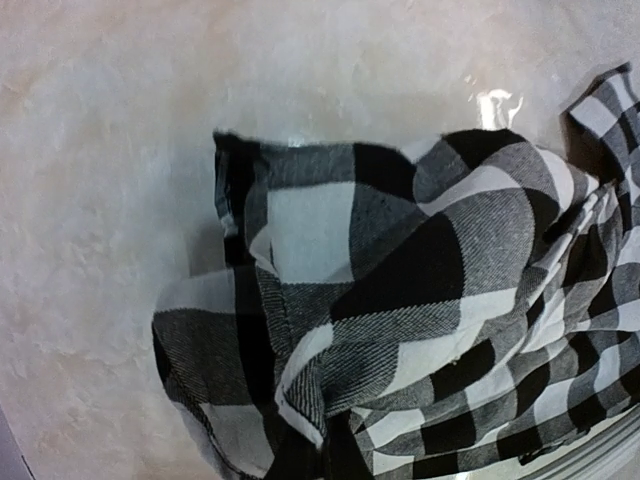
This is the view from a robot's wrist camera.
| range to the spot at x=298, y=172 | 16 cm |
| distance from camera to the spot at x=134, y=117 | 18 cm |
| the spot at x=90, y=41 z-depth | 17 cm |
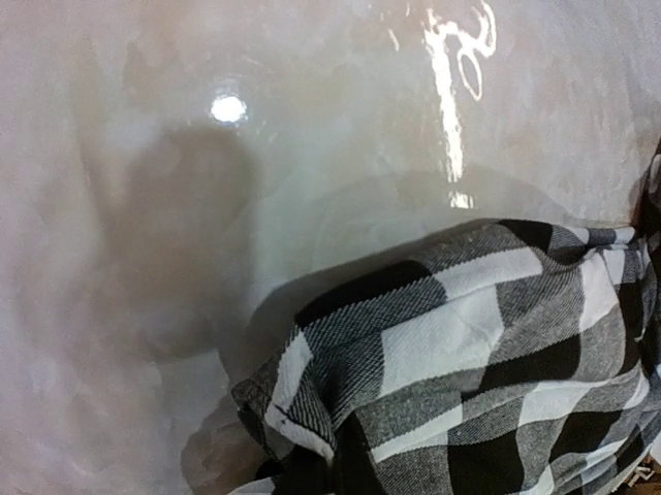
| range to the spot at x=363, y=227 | 12 cm |
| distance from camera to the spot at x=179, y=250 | 10 cm |
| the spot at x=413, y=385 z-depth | 11 cm |
